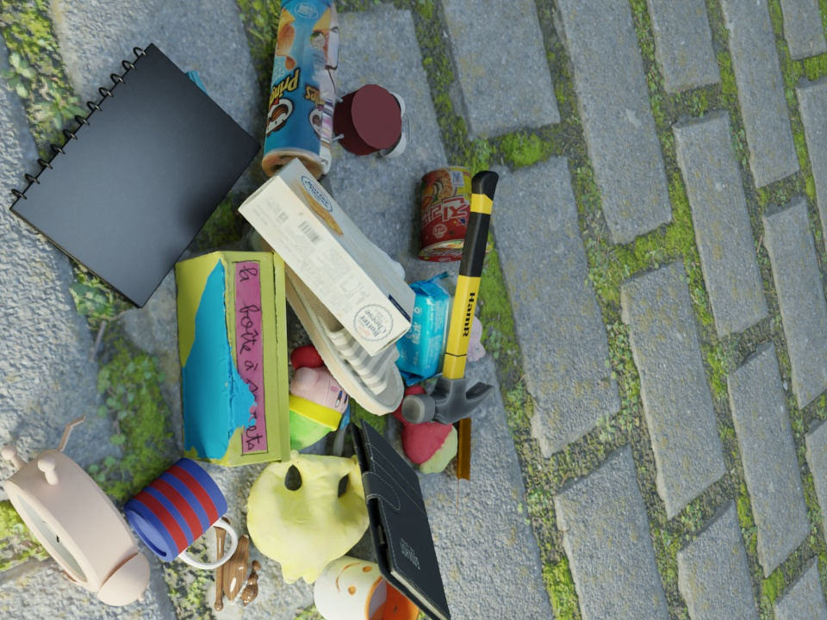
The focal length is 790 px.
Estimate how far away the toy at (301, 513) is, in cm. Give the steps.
Edge pixels: (307, 454), (307, 583)
Physical span ≈ 15.0 cm
Span in pixels = 583 - 454 = 129 px
Depth = focal length · physical span / span in pixels = 790 · 15.0 / 129 = 91.9 cm
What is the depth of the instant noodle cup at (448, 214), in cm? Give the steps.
Edge pixels: (447, 167), (441, 262)
Physical span ≈ 13.0 cm
Span in pixels = √((447 - 441)² + (262 - 167)²) = 95 px
Depth = focal length · physical span / span in pixels = 790 · 13.0 / 95 = 108.1 cm
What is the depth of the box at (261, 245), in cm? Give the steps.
Edge pixels: (245, 236), (403, 267)
Physical span ≈ 19.8 cm
Span in pixels = √((403 - 245)² + (267 - 236)²) = 161 px
Depth = focal length · physical span / span in pixels = 790 · 19.8 / 161 = 97.2 cm
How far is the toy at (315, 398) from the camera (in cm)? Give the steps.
Edge pixels: (306, 344), (310, 445)
Physical span ≈ 12.0 cm
Span in pixels = √((310 - 306)² + (445 - 344)²) = 101 px
Depth = focal length · physical span / span in pixels = 790 · 12.0 / 101 = 93.9 cm
